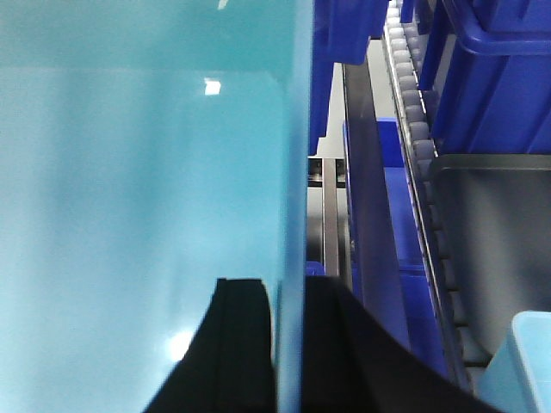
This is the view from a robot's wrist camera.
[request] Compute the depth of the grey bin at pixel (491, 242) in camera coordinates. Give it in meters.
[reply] 0.439 meters
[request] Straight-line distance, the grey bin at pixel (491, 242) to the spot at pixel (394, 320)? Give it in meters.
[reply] 0.146 meters
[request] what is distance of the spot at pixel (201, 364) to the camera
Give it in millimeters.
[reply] 78 millimeters
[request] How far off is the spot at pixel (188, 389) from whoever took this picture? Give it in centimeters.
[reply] 7.1 centimeters
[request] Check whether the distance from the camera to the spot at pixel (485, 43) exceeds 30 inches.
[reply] nope
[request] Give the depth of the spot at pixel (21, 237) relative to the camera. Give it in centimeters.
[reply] 21.0 centimeters
